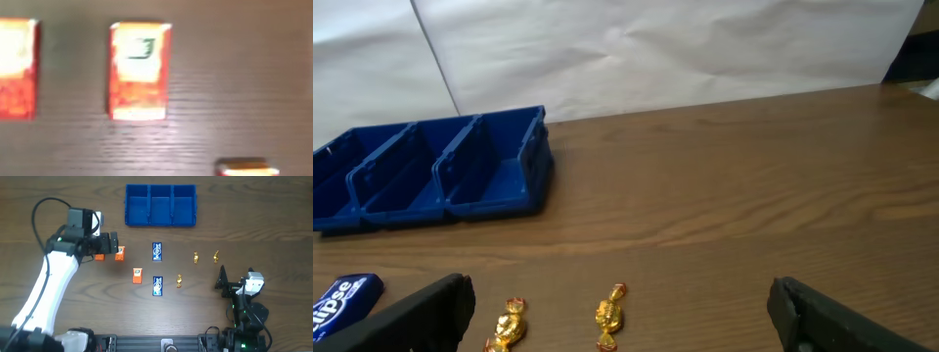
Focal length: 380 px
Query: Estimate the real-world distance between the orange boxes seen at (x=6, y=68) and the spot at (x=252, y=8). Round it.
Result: About 17 centimeters.
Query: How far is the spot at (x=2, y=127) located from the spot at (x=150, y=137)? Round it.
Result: About 10 centimeters.
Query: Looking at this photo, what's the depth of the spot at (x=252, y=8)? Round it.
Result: About 27 centimeters.
